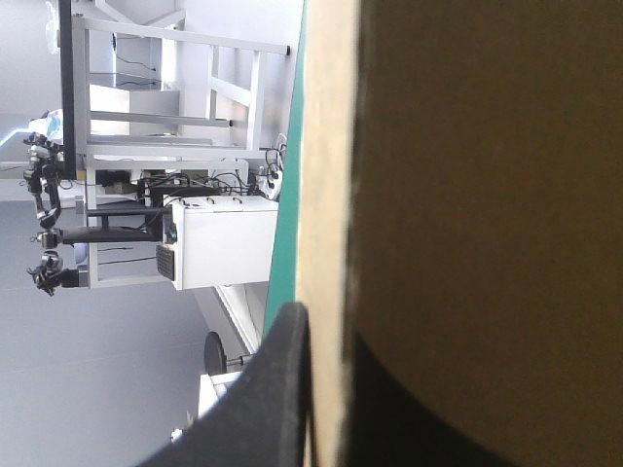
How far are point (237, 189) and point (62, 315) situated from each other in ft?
4.853

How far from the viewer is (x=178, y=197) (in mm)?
2609

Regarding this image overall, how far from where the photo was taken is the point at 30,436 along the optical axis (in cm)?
245.0

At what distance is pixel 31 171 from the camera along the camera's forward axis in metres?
2.397

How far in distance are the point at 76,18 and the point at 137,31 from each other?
0.928ft

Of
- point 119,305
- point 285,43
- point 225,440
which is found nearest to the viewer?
point 225,440

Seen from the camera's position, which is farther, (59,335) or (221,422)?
(59,335)

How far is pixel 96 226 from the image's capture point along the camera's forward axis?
2628 millimetres

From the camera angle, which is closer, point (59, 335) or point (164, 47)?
point (59, 335)

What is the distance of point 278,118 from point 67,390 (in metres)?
1.920

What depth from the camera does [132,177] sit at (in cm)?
277.4

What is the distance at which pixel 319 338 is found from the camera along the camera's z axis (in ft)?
0.321

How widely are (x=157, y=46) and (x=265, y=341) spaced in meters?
4.502

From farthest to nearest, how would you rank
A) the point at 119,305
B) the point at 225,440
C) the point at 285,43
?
the point at 119,305 → the point at 285,43 → the point at 225,440

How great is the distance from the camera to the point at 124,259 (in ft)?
9.395

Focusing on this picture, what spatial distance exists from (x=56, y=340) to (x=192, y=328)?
83.3 cm

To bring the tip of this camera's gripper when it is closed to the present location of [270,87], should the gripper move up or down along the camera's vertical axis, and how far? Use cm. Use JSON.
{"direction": "up", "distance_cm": 67.8}

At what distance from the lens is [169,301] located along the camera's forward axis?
11.676ft

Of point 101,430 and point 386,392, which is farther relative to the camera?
point 101,430

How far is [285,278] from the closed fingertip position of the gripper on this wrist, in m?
0.472

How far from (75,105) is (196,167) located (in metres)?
0.694

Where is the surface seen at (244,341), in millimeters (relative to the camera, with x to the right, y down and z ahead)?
(-400, 842, 3059)

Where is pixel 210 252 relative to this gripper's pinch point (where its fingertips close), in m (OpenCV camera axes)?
(-0.500, 0.190, 2.349)

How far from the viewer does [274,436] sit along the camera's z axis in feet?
0.214

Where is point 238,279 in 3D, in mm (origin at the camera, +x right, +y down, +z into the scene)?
(-370, 377, 2579)

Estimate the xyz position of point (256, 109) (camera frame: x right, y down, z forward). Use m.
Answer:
(-0.271, -0.528, 2.536)

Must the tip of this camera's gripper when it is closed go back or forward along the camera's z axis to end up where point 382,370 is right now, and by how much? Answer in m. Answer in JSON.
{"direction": "back", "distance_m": 0.037}
